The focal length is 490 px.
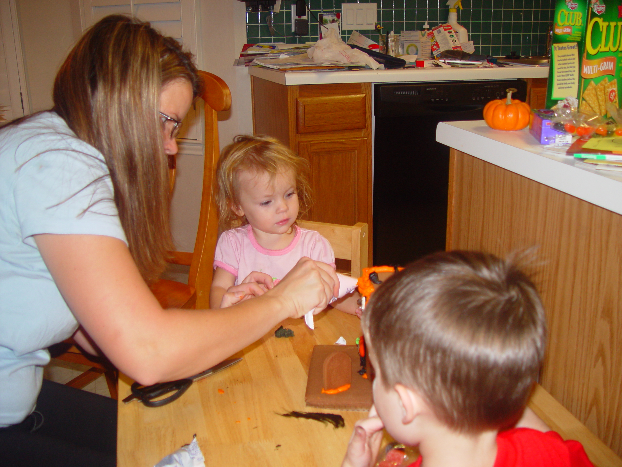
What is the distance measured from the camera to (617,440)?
28.8 inches

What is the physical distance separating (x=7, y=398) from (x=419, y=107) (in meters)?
2.00

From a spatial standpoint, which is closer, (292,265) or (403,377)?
(403,377)

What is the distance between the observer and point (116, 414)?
1037 millimetres

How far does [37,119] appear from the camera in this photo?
2.56 ft

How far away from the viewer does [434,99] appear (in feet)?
7.61

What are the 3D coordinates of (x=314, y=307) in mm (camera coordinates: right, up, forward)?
(6, -124, 827)

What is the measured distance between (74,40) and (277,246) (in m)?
2.18

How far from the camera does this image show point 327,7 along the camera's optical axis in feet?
9.09

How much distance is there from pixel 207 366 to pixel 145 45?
502mm

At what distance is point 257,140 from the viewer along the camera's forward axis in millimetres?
1438

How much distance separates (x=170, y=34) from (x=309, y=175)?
111 centimetres

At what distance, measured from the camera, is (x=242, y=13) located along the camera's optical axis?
272cm

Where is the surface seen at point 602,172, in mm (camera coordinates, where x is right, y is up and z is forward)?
(431, 89, 729)

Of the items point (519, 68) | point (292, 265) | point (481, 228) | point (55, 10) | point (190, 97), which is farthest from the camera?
point (55, 10)

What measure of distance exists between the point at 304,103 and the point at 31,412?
165cm

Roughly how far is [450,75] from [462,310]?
205 centimetres

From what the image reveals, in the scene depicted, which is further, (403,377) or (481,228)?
(481,228)

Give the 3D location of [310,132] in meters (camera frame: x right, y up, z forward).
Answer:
(0.00, 0.46, 2.27)

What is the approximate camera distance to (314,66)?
2.21 m

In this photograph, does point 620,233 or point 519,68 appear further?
point 519,68

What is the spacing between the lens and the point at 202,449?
0.64 meters

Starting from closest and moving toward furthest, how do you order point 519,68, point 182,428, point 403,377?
point 403,377
point 182,428
point 519,68
